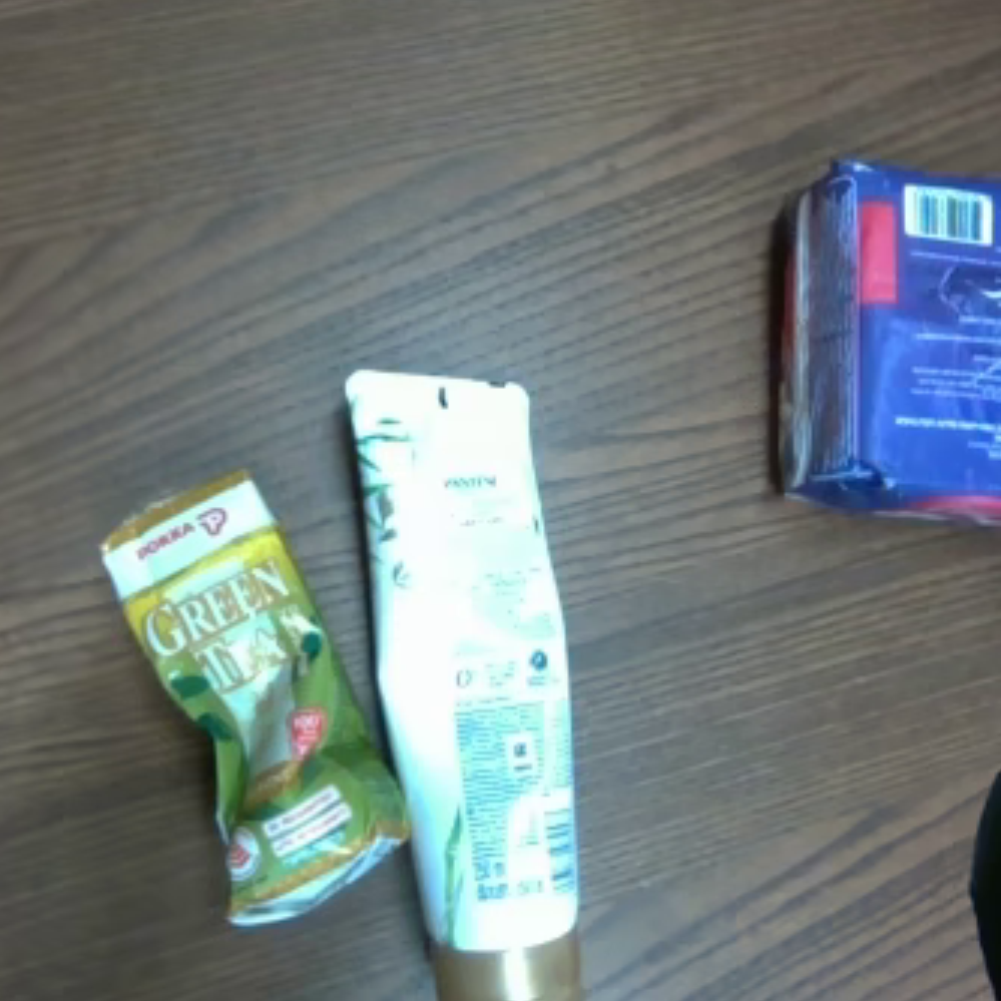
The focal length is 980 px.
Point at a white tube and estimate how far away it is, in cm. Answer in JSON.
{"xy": [470, 641], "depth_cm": 31.7}
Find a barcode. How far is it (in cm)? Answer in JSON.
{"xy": [945, 214], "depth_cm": 33.9}
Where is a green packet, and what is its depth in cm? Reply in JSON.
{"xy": [223, 620], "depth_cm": 29.9}
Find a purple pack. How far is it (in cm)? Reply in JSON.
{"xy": [951, 422], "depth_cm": 32.6}
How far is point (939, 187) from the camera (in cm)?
34.0
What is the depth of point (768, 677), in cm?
36.5
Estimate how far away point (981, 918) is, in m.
0.085
